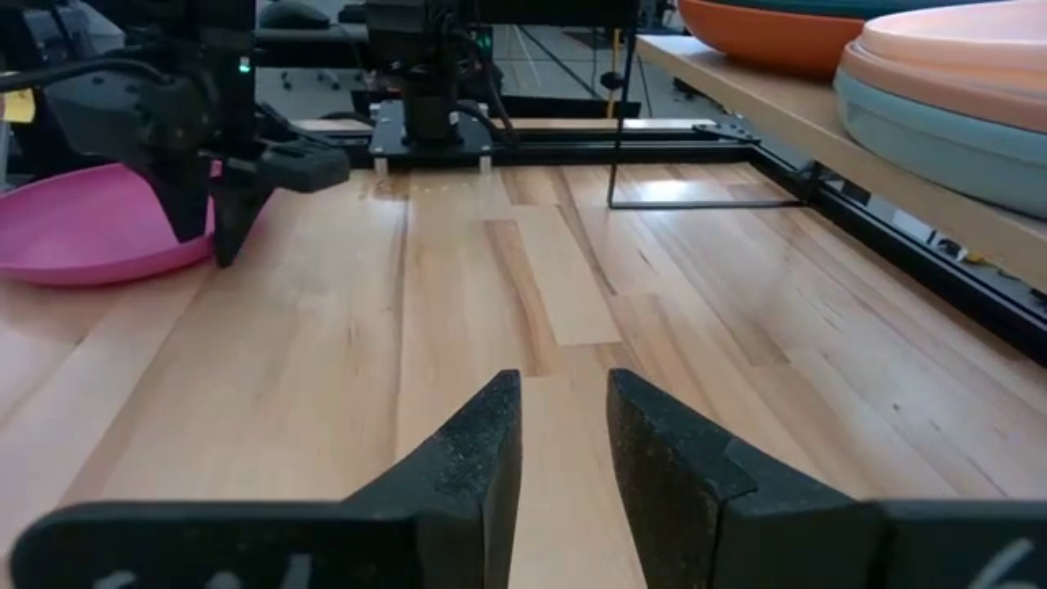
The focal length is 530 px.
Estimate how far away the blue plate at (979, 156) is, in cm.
15.5
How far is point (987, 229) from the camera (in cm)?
14.4
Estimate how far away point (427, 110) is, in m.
0.533
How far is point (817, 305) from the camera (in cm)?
36.7
